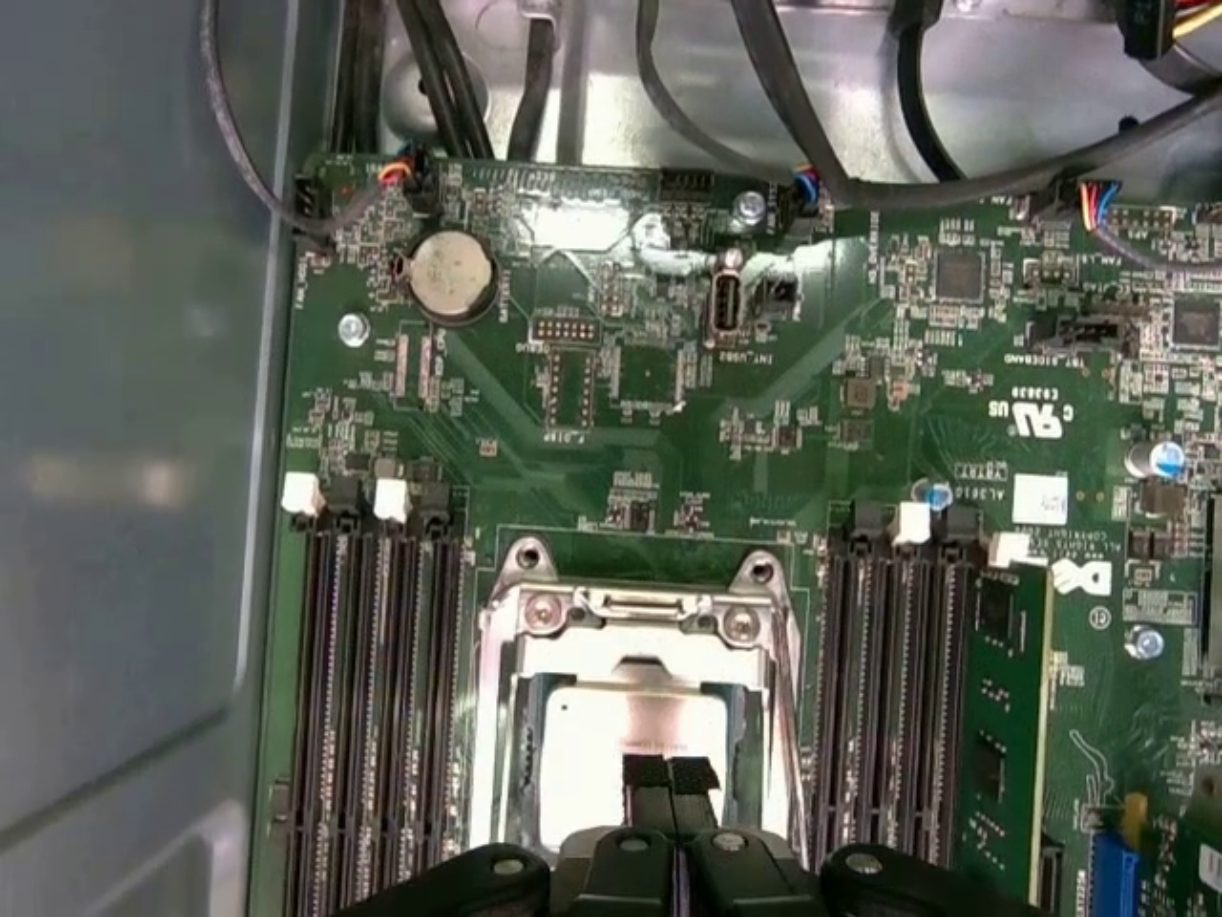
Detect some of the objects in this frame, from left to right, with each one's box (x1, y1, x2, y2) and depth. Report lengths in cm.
1. black cable: [199, 0, 382, 237]; 14.4 cm
2. green motherboard: [250, 160, 1222, 917]; 18.2 cm
3. black cable: [397, 0, 468, 157]; 19.5 cm
4. black cable: [416, 0, 495, 159]; 19.6 cm
5. black cable: [508, 19, 556, 160]; 19.8 cm
6. black cable: [636, 0, 792, 183]; 19.9 cm
7. black cable: [731, 0, 1222, 210]; 12.8 cm
8. black cable: [897, 23, 964, 181]; 18.8 cm
9. black cable: [1090, 224, 1222, 277]; 16.5 cm

